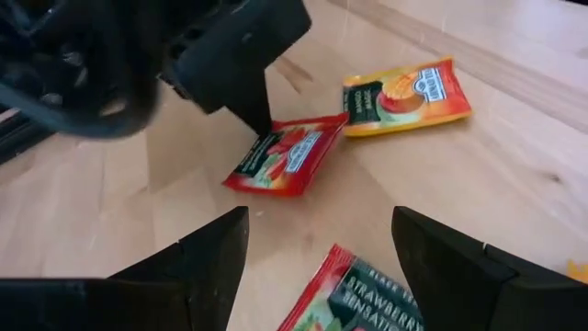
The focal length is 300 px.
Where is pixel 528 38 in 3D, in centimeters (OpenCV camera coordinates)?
(15.2, -8.5, 19.2)

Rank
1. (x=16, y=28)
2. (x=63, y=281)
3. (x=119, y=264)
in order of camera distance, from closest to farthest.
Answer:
(x=63, y=281), (x=16, y=28), (x=119, y=264)

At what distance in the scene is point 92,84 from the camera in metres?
0.12

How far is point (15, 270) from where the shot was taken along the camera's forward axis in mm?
231

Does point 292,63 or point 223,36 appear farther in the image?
point 292,63

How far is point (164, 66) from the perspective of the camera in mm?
113

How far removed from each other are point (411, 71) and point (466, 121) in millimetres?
56

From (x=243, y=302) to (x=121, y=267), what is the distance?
0.10 m

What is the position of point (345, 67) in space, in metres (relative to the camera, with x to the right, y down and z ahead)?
(0.040, -0.081, 0.240)

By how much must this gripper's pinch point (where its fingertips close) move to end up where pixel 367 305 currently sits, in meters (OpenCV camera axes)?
(0.021, 0.040, 0.018)

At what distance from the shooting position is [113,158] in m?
0.28

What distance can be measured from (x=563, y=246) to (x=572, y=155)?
4.8 centimetres

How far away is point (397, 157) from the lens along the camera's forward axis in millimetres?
173

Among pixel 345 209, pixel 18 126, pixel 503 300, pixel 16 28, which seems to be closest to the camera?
pixel 503 300

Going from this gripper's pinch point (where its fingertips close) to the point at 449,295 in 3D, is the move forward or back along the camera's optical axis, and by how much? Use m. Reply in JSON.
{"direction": "back", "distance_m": 0.032}

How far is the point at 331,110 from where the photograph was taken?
8.45 inches

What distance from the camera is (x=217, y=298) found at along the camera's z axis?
7.4cm

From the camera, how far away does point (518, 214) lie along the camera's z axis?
13.2 centimetres

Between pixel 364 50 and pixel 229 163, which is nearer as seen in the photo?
pixel 229 163

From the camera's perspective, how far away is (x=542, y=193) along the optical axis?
13.4 centimetres

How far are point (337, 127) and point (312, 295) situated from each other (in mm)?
100

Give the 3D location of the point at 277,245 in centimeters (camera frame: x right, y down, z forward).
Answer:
(-1.0, 4.2, 16.6)

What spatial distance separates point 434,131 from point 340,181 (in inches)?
2.45

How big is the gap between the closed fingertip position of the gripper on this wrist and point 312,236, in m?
0.06

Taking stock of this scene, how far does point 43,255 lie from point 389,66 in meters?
0.30

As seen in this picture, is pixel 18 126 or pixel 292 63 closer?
pixel 292 63

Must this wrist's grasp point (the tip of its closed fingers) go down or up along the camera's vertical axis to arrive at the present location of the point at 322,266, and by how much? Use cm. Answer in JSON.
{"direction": "down", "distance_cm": 2.9}
